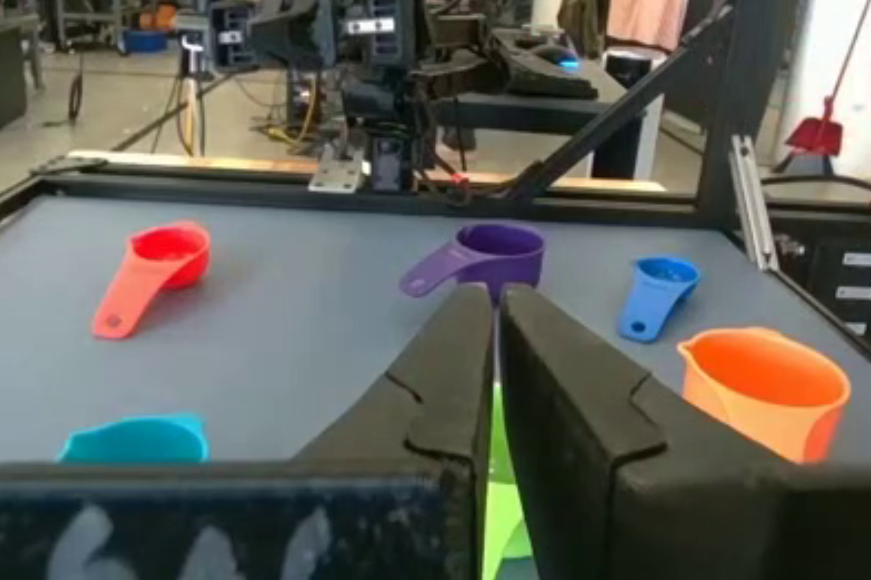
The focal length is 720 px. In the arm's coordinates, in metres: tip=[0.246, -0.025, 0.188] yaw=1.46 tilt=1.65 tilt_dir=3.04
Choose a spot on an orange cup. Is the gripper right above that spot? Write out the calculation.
Orange cup: pixel (772, 374)
Spot straight below the gripper: below the picture
Offset right in the picture ~ 0.190 m
Offset up in the picture ~ 0.258 m
Picture right, in the arm's axes = (cos(yaw), sin(yaw)) = (cos(1.46), sin(1.46)) = (0.111, 0.994)
Picture up, in the arm's axes = (-sin(yaw), cos(yaw)) = (-0.994, 0.111)
Move = offset right * picture right + offset up * picture up = 0.190 * (0.111, 0.994) + 0.258 * (-0.994, 0.111) = (-0.235, 0.217) m
Goal = tip + move = (0.246, -0.025) + (-0.235, 0.217) = (0.011, 0.192) m
Length of the move = sqrt((-0.235)**2 + 0.217**2) = 0.320 m
Lined up (within 0.02 m)? 0.320 >= 0.02, so no
